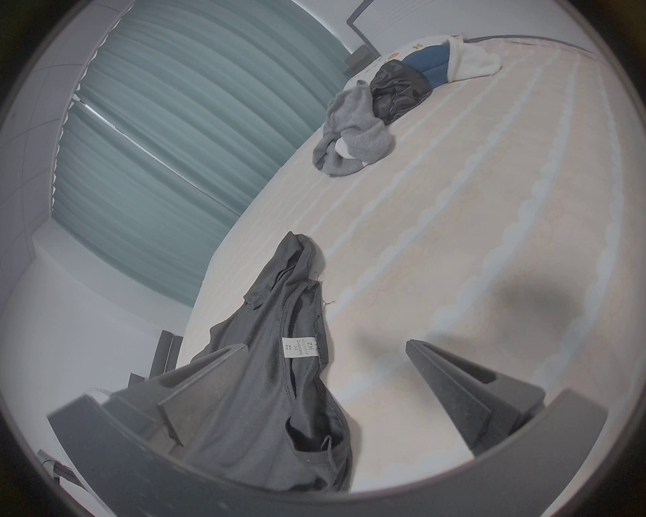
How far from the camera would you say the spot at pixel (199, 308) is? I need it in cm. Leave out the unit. 72.4
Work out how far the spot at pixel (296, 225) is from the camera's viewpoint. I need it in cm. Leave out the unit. 35.2
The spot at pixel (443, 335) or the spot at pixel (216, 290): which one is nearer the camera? spot at pixel (443, 335)
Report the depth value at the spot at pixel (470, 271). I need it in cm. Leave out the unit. 10.4
